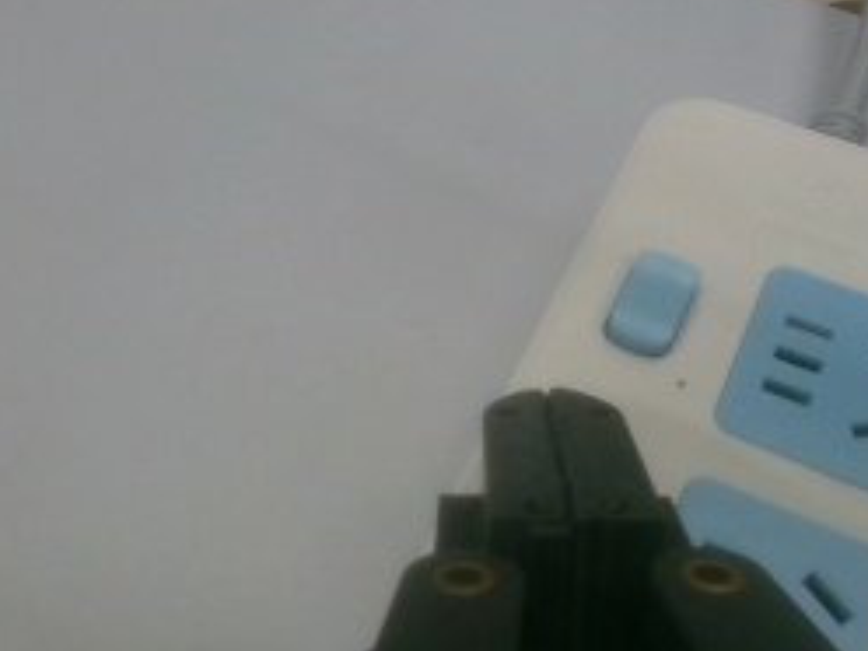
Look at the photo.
Hey, how wide's the light blue switch near (x=656, y=292)? Report lengths in cm. Answer in a sentence.
I'd say 1.1 centimetres.
I want to know how far the white power strip is from the camera. Report lengths in cm. Tell me briefly.
12.9 centimetres from the camera.
camera to the light blue switch near (x=656, y=292) distance pls
Report lengths in cm. Answer in a sentence.
It's about 13.1 centimetres away.
